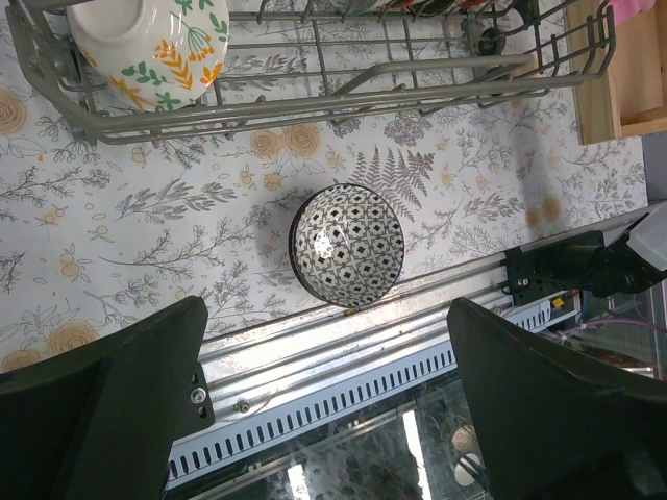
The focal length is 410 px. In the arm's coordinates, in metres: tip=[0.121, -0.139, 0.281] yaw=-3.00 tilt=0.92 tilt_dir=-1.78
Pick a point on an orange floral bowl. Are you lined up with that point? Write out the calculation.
Orange floral bowl: pixel (158, 51)
Spot straight below the gripper: (216, 265)
Offset right in the image ~ -0.053 m
Offset up in the image ~ 0.152 m
Image right, in the arm's axes = (cos(yaw), sin(yaw)) = (cos(-3.00), sin(-3.00)) = (-0.990, -0.141)
Image up, in the arm's axes = (-sin(yaw), cos(yaw)) = (0.141, -0.990)
Move = offset right * image right + offset up * image up = -0.053 * (-0.990, -0.141) + 0.152 * (0.141, -0.990) = (0.074, -0.143) m
Target = tip + move = (0.121, -0.139) + (0.074, -0.143) = (0.195, -0.282) m
Length of the move = sqrt(0.074**2 + (-0.143)**2) = 0.161 m
Lined up (within 0.02 m)? 0.161 >= 0.02, so no
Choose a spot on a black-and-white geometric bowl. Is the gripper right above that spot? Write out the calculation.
Black-and-white geometric bowl: pixel (346, 234)
Spot straight below the gripper: (216, 265)
Offset right in the image ~ 0.105 m
Offset up in the image ~ 0.030 m
Image right, in the arm's axes = (cos(yaw), sin(yaw)) = (cos(-3.00), sin(-3.00)) = (-0.990, -0.141)
Image up, in the arm's axes = (-sin(yaw), cos(yaw)) = (0.141, -0.990)
Move = offset right * image right + offset up * image up = 0.105 * (-0.990, -0.141) + 0.030 * (0.141, -0.990) = (-0.100, -0.045) m
Target = tip + move = (0.121, -0.139) + (-0.100, -0.045) = (0.021, -0.184) m
Length of the move = sqrt((-0.100)**2 + (-0.045)**2) = 0.110 m
Lined up (within 0.02 m)? 0.110 >= 0.02, so no
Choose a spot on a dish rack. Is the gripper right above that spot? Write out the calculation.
Dish rack: pixel (406, 65)
Spot straight below the gripper: (216, 265)
Offset right in the image ~ 0.079 m
Offset up in the image ~ 0.128 m
Image right, in the arm's axes = (cos(yaw), sin(yaw)) = (cos(-3.00), sin(-3.00)) = (-0.990, -0.141)
Image up, in the arm's axes = (-sin(yaw), cos(yaw)) = (0.141, -0.990)
Move = offset right * image right + offset up * image up = 0.079 * (-0.990, -0.141) + 0.128 * (0.141, -0.990) = (-0.060, -0.138) m
Target = tip + move = (0.121, -0.139) + (-0.060, -0.138) = (0.061, -0.277) m
Length of the move = sqrt((-0.060)**2 + (-0.138)**2) = 0.150 m
Lined up (within 0.02 m)? 0.150 >= 0.02, so no
